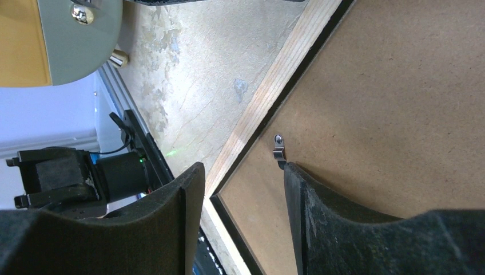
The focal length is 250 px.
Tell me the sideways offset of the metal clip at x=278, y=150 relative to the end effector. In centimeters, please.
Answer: 2 cm to the right
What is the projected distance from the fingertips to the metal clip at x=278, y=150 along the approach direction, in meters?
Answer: 0.01 m
